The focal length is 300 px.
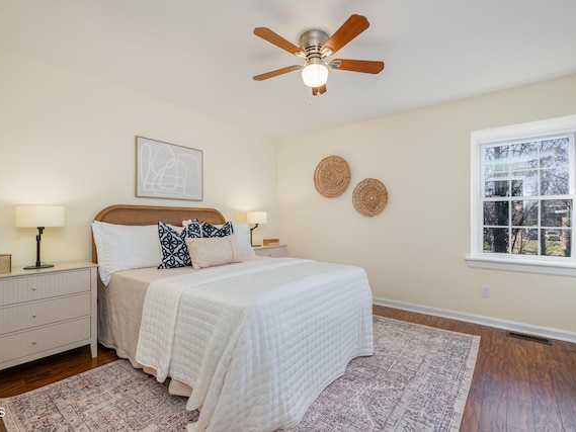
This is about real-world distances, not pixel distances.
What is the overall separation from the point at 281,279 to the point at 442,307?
2.33 meters

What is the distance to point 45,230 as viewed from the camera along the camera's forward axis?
8.51 ft

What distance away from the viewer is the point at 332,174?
4218 millimetres

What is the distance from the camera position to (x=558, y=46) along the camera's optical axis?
7.12ft

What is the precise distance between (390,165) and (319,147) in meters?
1.14

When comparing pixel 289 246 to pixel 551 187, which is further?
pixel 289 246

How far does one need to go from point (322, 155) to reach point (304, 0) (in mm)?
2666

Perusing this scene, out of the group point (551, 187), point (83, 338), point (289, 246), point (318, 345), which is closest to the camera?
point (318, 345)

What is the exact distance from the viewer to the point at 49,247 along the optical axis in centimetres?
260

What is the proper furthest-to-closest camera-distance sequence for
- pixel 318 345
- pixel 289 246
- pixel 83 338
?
1. pixel 289 246
2. pixel 83 338
3. pixel 318 345

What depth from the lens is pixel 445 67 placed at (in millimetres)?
2505

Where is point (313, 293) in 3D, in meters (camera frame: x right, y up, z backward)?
(0.16, -0.50, -1.89)

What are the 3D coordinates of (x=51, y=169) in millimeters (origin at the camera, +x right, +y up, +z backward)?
(-2047, 404, -2621)

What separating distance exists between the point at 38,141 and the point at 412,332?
3777 mm

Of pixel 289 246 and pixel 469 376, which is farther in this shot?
pixel 289 246

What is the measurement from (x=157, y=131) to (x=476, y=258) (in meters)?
3.75

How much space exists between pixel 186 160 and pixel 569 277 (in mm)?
4105

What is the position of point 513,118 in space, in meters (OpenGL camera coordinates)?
(2.26, 0.97, -2.90)

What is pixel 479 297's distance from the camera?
3.12m

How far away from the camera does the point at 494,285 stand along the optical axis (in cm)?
303

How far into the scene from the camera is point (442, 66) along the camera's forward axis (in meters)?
2.49

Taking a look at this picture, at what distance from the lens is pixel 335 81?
2.79m

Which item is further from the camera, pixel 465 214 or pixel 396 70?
pixel 465 214
